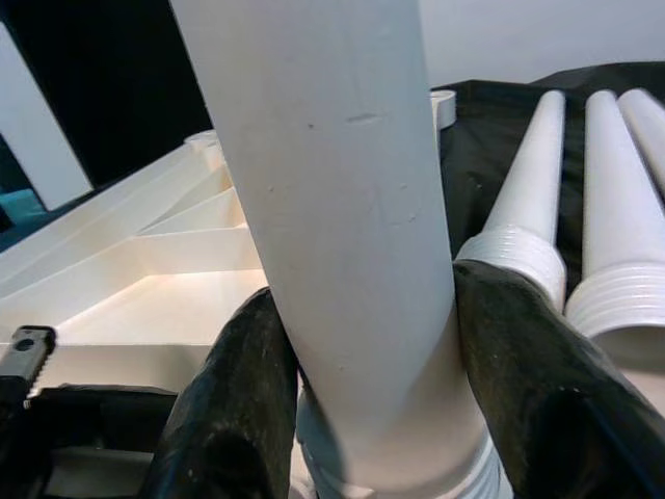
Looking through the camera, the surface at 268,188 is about 0.06 metres away.
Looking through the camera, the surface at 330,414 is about 0.08 metres away.
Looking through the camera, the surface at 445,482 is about 0.09 metres away.
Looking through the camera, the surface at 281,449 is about 0.07 metres away.
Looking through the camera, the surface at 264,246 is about 0.07 metres away.
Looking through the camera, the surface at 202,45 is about 0.06 metres away.
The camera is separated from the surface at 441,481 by 0.09 metres.
